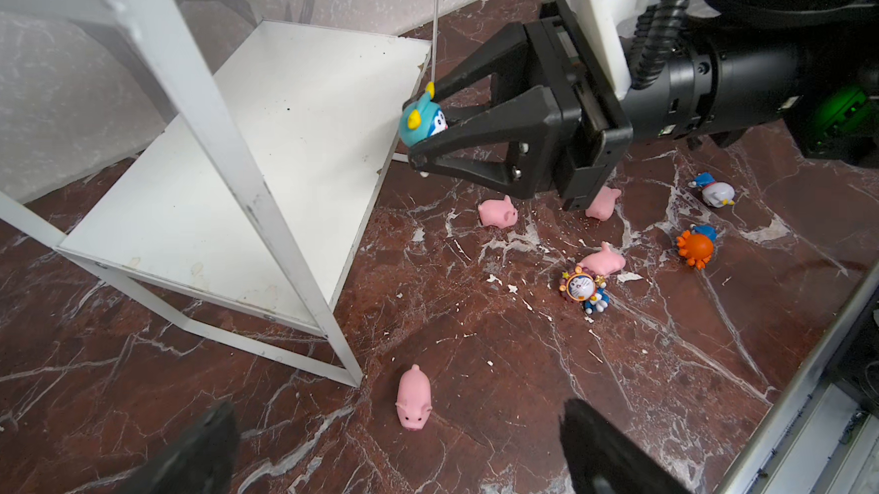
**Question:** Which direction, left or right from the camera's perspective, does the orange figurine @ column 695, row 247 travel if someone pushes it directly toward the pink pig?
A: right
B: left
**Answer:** B

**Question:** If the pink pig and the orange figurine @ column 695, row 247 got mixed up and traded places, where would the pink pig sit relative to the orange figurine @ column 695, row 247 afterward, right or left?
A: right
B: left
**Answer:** A

